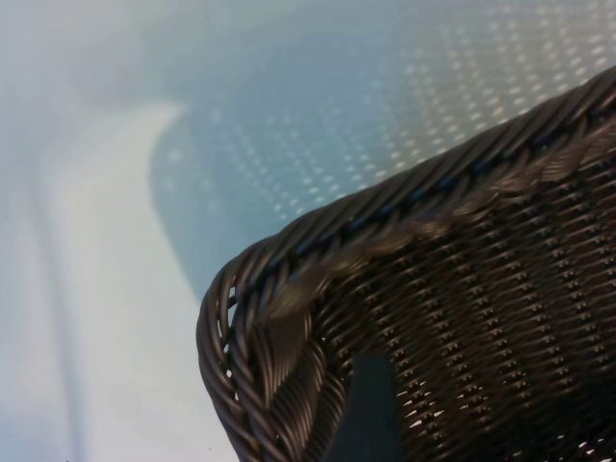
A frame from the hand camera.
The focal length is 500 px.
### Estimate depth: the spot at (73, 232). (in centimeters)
It's roughly 30.7 centimeters from the lens.

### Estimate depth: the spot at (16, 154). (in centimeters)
It's roughly 29.8 centimeters from the lens.

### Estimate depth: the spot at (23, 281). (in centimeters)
It's roughly 31.1 centimeters from the lens.

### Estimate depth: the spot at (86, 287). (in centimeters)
It's roughly 31.4 centimeters from the lens.

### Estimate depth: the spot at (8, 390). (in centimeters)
It's roughly 31.4 centimeters from the lens.

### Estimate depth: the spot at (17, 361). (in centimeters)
It's roughly 31.4 centimeters from the lens.

